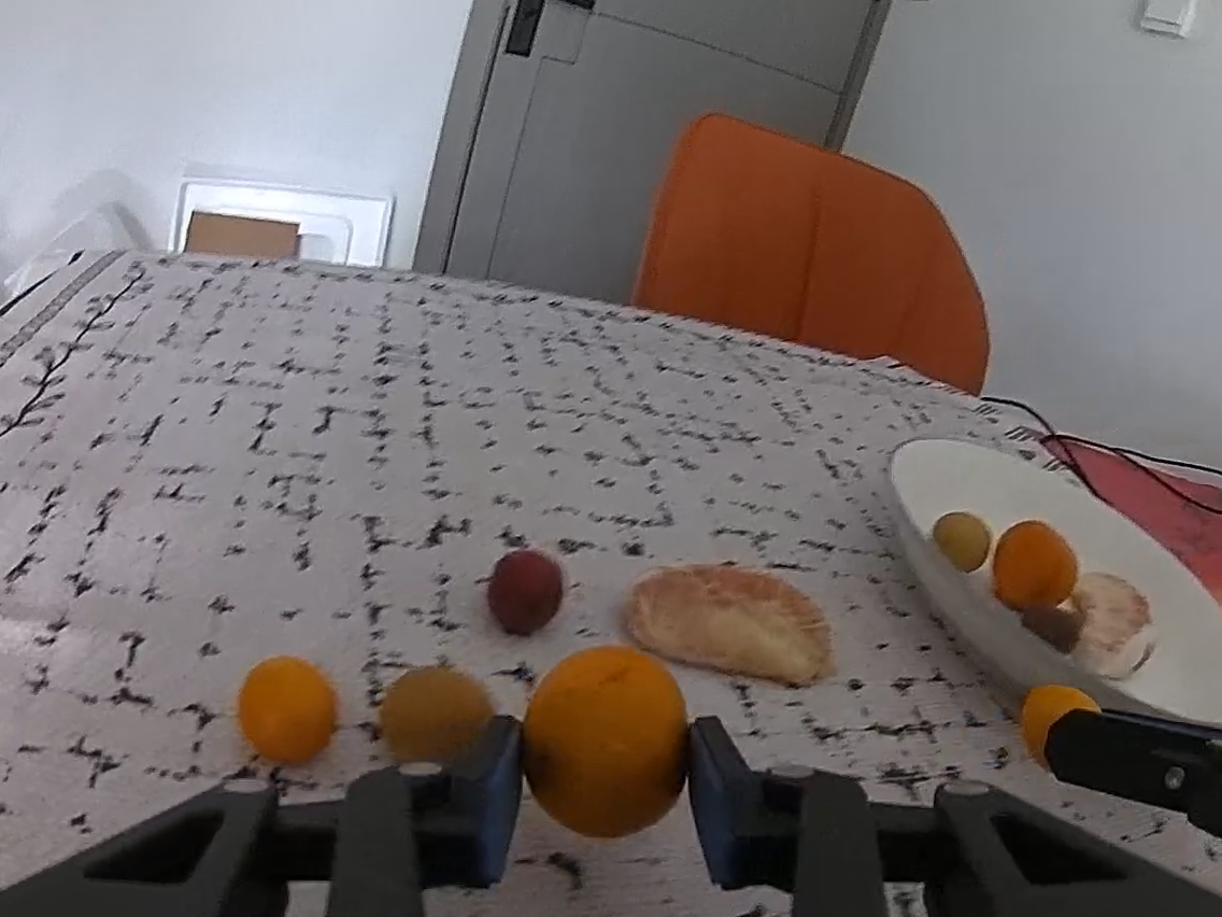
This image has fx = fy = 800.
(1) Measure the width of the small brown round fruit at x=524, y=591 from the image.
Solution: 0.022 metres
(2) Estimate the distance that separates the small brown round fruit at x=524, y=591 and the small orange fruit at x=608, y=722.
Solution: 0.095 metres
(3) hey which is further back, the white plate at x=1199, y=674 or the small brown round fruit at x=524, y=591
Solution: the white plate
